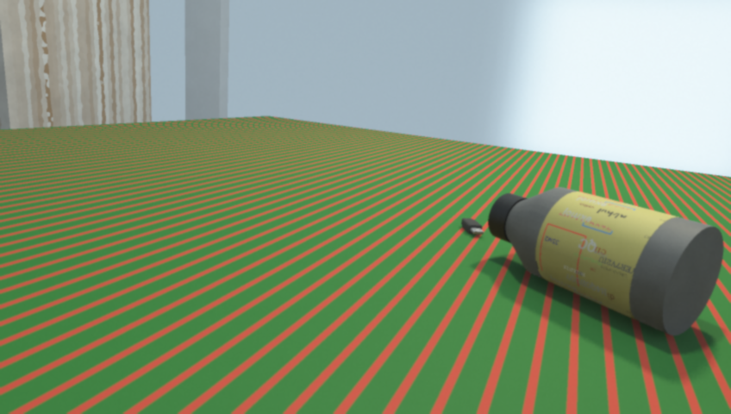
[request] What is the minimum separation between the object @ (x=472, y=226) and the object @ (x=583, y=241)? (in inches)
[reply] 1.3 inches
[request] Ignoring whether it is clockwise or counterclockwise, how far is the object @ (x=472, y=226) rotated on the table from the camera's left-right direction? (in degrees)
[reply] 83°
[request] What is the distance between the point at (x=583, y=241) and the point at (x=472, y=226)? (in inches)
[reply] 4.8 inches
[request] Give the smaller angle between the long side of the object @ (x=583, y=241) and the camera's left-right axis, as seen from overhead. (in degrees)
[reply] 56°
